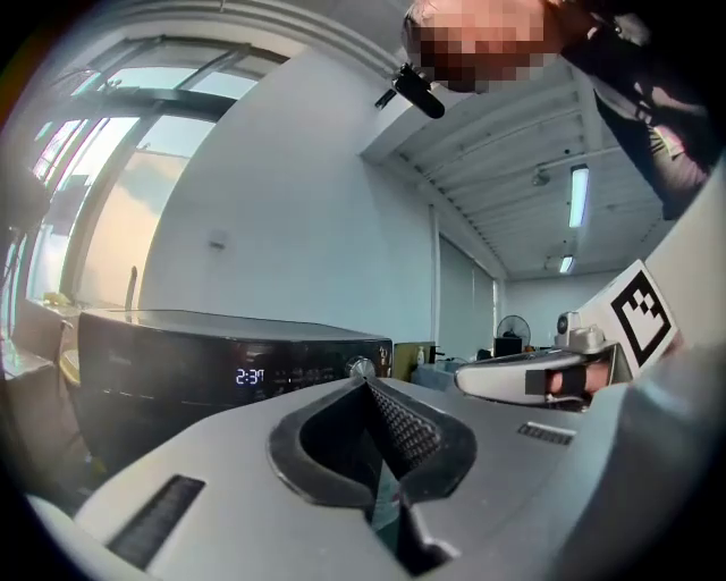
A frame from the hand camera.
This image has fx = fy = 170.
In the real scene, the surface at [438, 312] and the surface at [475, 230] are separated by 227.7 centimetres, point to point.
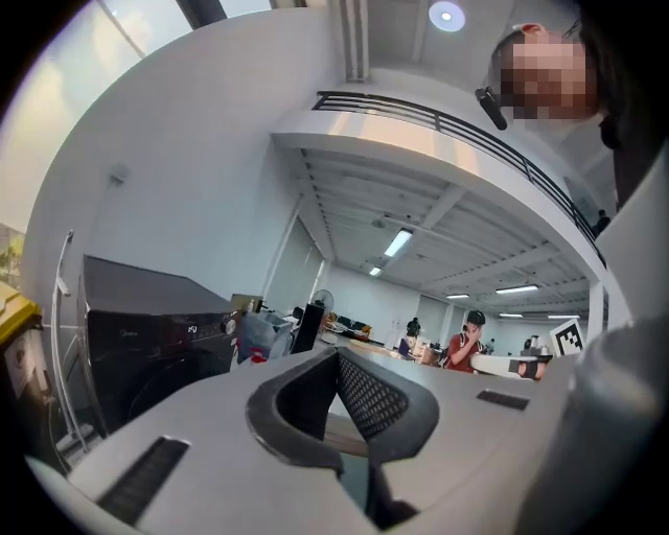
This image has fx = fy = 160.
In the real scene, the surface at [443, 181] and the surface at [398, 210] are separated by 91.2 centimetres, point to point.
